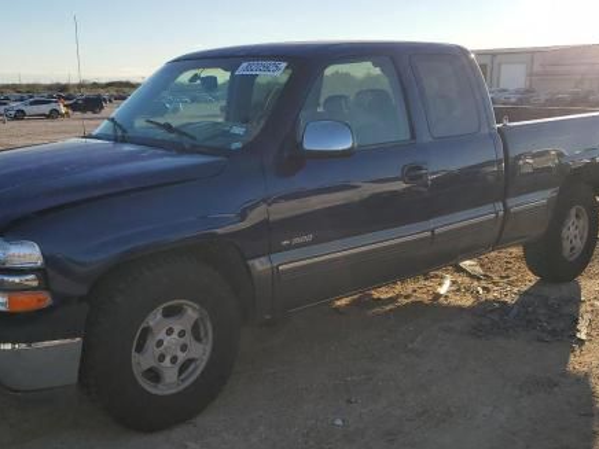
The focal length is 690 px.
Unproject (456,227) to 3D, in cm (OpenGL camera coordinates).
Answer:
(108, -2, -478)

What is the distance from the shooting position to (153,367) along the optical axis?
11.3 feet

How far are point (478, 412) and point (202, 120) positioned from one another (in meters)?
2.33

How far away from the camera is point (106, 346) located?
3.18 metres

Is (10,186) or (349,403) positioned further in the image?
(349,403)

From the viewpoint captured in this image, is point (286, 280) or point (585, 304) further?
point (585, 304)

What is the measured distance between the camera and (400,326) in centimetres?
520

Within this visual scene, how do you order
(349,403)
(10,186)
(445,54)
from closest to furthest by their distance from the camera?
(10,186) → (349,403) → (445,54)

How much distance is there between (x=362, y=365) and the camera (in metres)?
4.49

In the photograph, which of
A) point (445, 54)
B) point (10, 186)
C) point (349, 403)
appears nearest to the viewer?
point (10, 186)

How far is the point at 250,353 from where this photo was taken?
468 centimetres

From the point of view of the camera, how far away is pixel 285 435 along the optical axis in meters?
3.59

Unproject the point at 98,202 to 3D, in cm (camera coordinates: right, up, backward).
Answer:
(-94, 10, -315)

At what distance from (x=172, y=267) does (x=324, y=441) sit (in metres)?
1.20

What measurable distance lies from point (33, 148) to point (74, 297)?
1568mm

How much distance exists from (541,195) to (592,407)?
206 cm

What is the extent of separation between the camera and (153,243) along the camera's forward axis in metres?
3.25

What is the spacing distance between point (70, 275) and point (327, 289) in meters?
1.61

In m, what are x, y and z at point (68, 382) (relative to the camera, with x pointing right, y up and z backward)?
(-1.07, -0.73, -3.11)

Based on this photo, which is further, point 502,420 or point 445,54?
point 445,54

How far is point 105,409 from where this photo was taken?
3.35 metres

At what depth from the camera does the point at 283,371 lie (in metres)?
4.39

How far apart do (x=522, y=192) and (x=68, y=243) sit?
11.9ft
